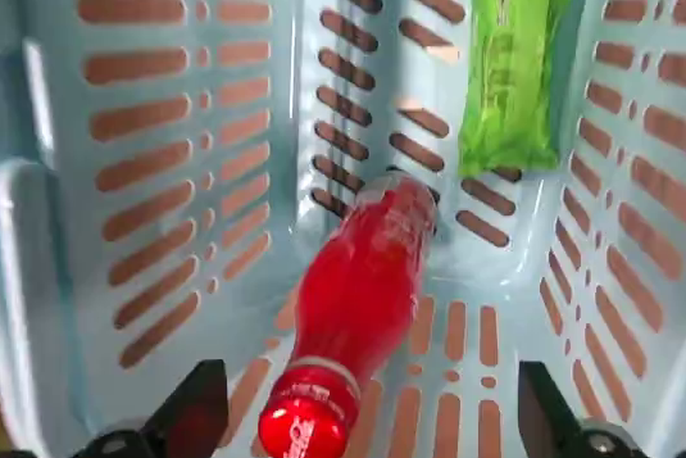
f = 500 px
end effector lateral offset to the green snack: 2.5 inches to the right
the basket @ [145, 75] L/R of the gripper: Left
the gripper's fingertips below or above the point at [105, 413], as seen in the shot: Above
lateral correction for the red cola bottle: 0.3 inches to the left
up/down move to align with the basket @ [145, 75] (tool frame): 3.7 inches up
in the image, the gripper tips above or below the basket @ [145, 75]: Below
